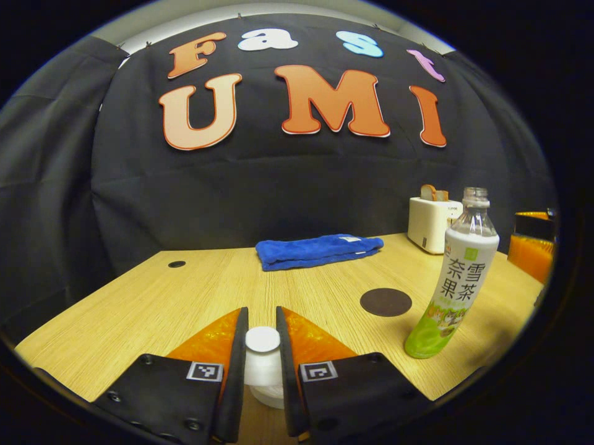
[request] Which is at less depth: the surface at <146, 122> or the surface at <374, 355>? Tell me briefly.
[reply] the surface at <374, 355>
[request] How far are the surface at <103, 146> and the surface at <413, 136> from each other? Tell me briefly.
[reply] Just about 116.5 cm.
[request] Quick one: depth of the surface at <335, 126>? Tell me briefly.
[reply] Maybe 56.0 cm.
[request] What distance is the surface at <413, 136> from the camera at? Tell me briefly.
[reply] Somewhere near 56.7 cm.
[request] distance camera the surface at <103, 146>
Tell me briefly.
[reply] Looks like 42.6 cm.
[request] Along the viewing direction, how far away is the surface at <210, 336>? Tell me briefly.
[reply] Maybe 9.2 cm.
